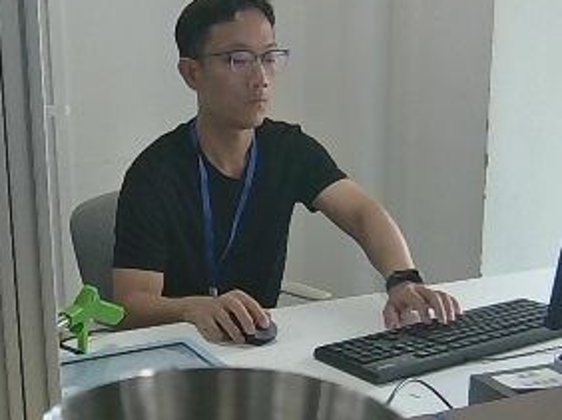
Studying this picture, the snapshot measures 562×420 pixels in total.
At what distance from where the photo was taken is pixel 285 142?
1885 millimetres

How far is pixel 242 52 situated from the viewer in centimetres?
169.0

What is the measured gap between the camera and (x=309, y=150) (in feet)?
6.24

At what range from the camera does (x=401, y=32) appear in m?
2.68

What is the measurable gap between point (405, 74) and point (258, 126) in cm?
100.6

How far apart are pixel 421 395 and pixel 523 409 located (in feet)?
0.98

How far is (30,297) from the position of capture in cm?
68.1

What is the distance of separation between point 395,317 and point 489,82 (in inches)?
45.02

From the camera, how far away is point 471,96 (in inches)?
99.67

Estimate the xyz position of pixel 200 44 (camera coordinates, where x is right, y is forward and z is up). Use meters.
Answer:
(-0.148, 1.704, 0.301)

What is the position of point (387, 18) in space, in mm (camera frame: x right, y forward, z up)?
(292, 2707, 534)

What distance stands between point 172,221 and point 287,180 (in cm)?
26.2

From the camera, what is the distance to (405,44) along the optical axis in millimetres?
2676

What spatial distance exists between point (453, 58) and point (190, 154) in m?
1.03

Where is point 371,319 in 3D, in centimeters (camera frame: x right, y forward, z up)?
(15.0, 157.9, -18.4)

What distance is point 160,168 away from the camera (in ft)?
5.84

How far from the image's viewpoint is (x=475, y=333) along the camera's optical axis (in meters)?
1.45
